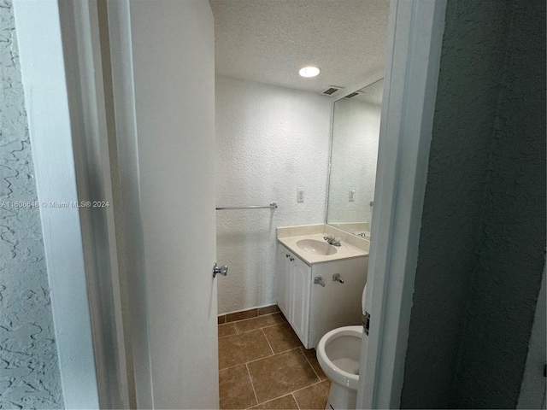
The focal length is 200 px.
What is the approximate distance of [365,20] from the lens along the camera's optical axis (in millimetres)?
1023

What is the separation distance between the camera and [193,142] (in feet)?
2.17

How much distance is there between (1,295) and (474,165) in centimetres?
91

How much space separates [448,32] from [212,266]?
1.01 meters

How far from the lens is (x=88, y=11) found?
29 cm

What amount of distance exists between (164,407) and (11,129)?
2.21 ft

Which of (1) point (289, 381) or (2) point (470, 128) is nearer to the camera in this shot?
(2) point (470, 128)

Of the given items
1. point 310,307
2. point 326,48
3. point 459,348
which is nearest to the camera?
point 459,348

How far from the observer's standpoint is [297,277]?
1635mm

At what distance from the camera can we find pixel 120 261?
0.40 m

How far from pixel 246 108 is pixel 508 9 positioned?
1.51 m

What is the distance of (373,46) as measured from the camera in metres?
1.22

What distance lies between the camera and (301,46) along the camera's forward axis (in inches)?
48.2

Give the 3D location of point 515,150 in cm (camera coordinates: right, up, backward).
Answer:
(56, 12, -47)

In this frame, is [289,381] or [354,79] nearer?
[289,381]

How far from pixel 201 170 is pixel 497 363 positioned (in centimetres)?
100

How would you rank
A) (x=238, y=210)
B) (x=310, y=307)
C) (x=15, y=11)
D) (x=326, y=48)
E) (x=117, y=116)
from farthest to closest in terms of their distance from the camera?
(x=238, y=210) → (x=310, y=307) → (x=326, y=48) → (x=117, y=116) → (x=15, y=11)

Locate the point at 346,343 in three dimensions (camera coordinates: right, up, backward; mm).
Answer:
(464, -883, -1291)

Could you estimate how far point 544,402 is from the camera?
1.39ft

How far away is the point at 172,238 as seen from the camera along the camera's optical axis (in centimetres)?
54

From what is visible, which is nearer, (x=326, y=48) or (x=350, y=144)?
(x=326, y=48)

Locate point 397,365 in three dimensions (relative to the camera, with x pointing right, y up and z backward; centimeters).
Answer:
(30, -39, -50)

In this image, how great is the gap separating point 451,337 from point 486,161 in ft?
1.60
